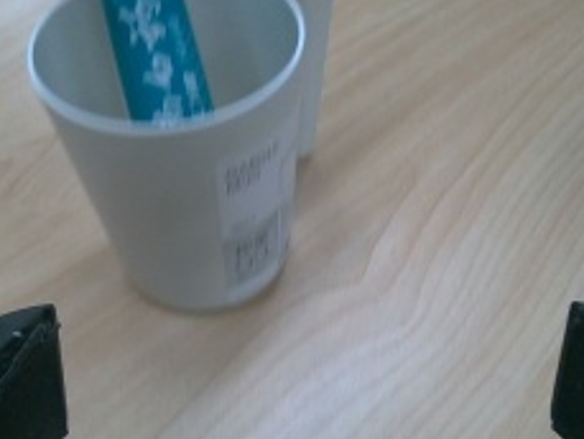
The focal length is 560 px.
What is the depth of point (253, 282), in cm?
20.2
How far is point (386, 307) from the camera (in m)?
0.216
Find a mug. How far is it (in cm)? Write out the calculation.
Pixel: (179, 169)
Edges: (67, 150), (294, 150)
Apparent size = 294 - 67 = 227 px
Physical size ~ 6.3 cm
Depth = focal length * physical size / apparent size = 560 * 6.3 / 227 = 15.5 cm
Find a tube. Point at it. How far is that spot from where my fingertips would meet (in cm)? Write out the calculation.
Where the fingertips would meet: pixel (294, 333), depth ~ 11.4 cm
Tube: pixel (156, 52), depth ~ 15.3 cm
Ahead = object depth - fingertip depth = 15.3 - 11.4 = 3.9 cm
Right of the fingertips ~ -3.5 cm
Down from the fingertips ~ -7.5 cm
Distance = sqrt(ahead**2 + right**2 + down**2) = sqrt(3.9**2 + (-3.5)**2 + (-7.5)**2) = 9.1 cm
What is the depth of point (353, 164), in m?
0.255
